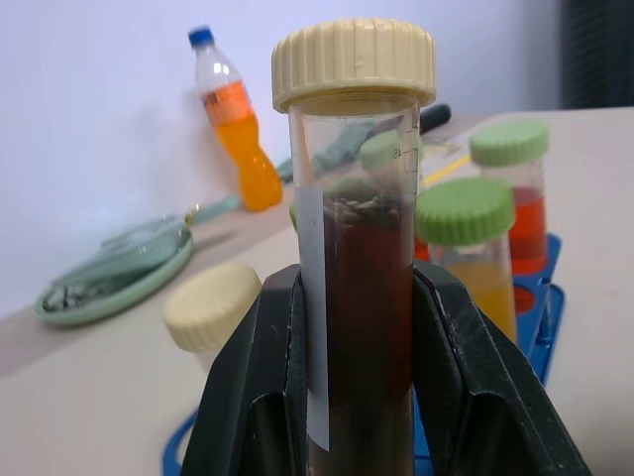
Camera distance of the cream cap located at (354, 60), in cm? around 6.6 cm
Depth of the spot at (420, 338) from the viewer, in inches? around 3.0 in
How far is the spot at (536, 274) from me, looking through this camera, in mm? around 199 mm
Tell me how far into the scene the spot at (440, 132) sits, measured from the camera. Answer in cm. around 64.1 cm
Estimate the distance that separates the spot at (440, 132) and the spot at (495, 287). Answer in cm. around 54.8 cm
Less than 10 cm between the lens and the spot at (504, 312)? no
